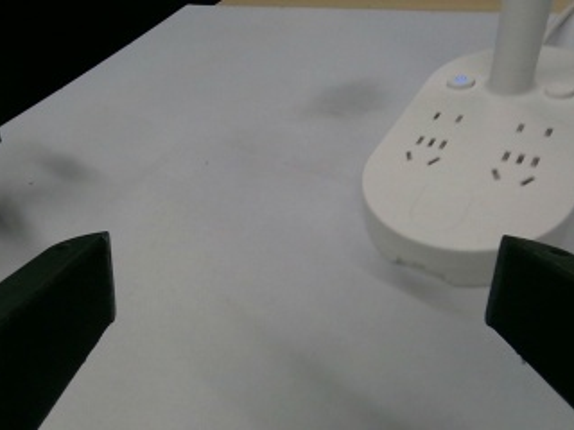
depth of pixel (212, 162) (cm) = 31.3
camera-to-pixel (56, 208) distance (cm) = 32.5
depth at pixel (223, 285) (cm) = 22.7
viewer distance to pixel (492, 332) (cm) = 17.5
pixel (223, 285) → pixel (492, 332) length (cm) = 13.7
measured depth of pixel (201, 344) (cm) = 20.5
pixel (205, 203) camera distance (cm) = 28.1
